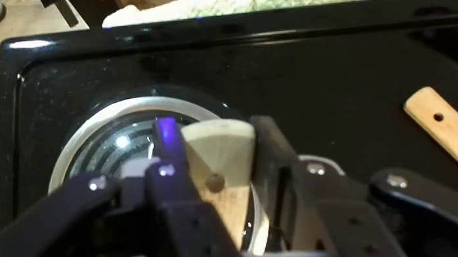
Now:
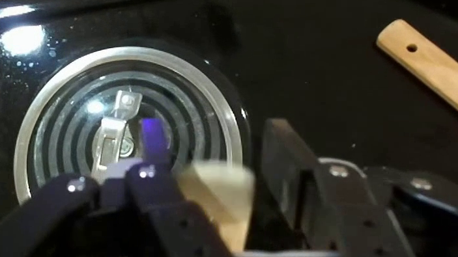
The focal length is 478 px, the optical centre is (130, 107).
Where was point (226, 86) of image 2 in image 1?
hidden
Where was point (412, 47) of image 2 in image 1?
[438, 116]
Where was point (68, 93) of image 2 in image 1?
[100, 138]
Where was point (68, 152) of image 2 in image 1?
hidden
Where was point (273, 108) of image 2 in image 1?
hidden
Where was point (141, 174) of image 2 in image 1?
on the gripper
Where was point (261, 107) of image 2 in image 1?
hidden
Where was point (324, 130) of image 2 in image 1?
hidden
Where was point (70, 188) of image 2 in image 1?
on the gripper
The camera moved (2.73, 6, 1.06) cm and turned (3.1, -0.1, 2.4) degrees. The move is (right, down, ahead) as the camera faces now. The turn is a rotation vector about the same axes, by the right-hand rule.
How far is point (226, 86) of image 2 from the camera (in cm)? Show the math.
Match in image 1: hidden, so can't triangulate
Estimated depth ≈ 37.3 cm
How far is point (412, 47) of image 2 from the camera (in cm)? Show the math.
Match in image 1: (438, 116)
Lens distortion: small
Corrected for the turn = (438, 116) rotated by (-3.1, 0.1, -2.4) degrees = (440, 129)
Disparity in y = 129 - 47 = 82 px
Pixels from centre = 129 - 107 = 22 px
Depth = (focal length * move down - pixels from centre * move ahead) / disparity = (478 * 6 - 22 * 1.06) / 82 = (2868 - 23.32) / 82 = 2844.68 / 82 = 34.7 cm
